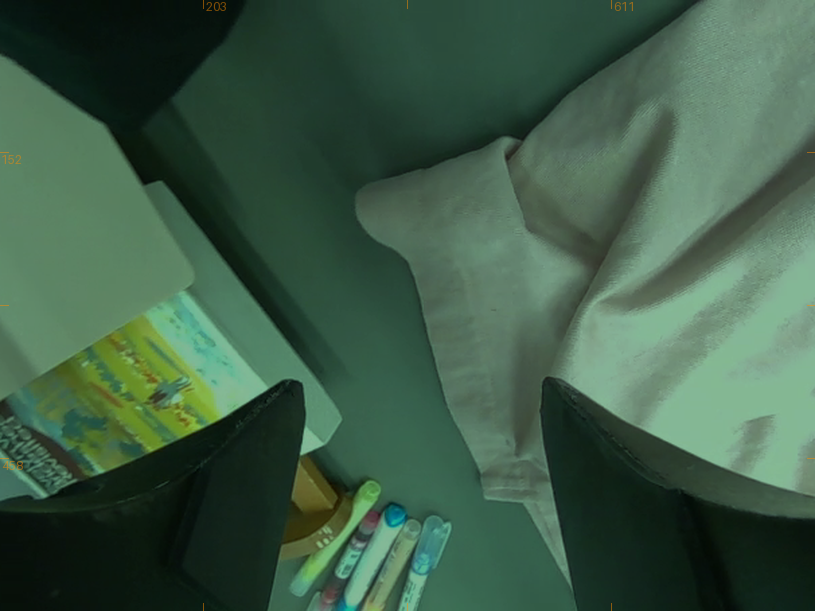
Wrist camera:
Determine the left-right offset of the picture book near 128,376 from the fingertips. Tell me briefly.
0.131 meters left or so.
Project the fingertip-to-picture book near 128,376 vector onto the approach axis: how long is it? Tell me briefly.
0.050 meters from the fingertips.
